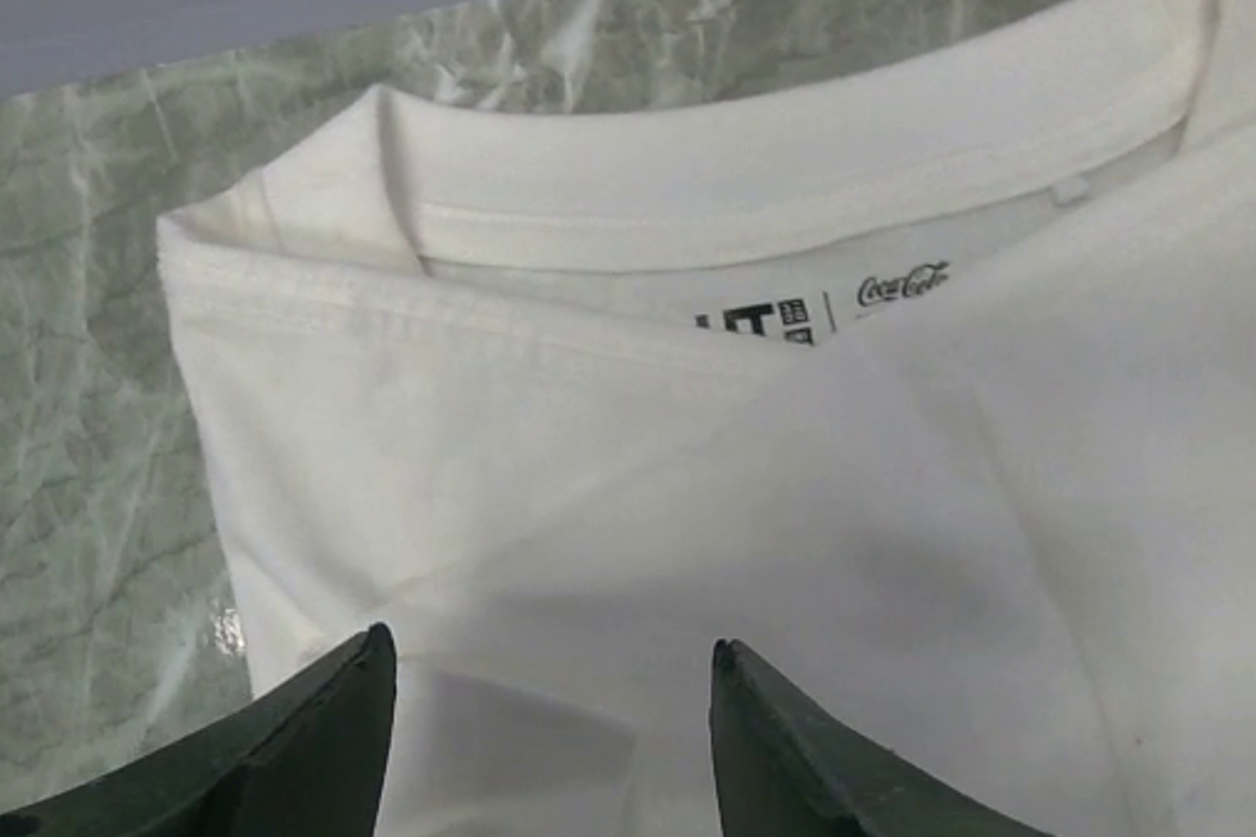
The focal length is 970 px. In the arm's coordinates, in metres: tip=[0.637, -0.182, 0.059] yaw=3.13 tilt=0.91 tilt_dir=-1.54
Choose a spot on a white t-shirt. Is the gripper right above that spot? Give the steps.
White t-shirt: pixel (947, 377)
Where the gripper would land: (570, 642)
Error right in the picture ≈ 0.068 m
Error up in the picture ≈ 0.050 m
Picture right, in the arm's axes = (cos(yaw), sin(yaw)) = (cos(3.13), sin(3.13)) = (-1.000, 0.012)
Picture up, in the arm's axes = (-sin(yaw), cos(yaw)) = (-0.012, -1.000)
Move = error right × picture right + error up × picture up = 0.068 × (-1.000, 0.012) + 0.050 × (-0.012, -1.000) = (-0.069, -0.049) m
Target = tip + move = (0.637, -0.182) + (-0.069, -0.049) = (0.568, -0.231) m
Length of the move = √((-0.069)² + (-0.049)²) = 0.085 m
Lined up (within 0.02 m)? 0.085 ≥ 0.02, so no
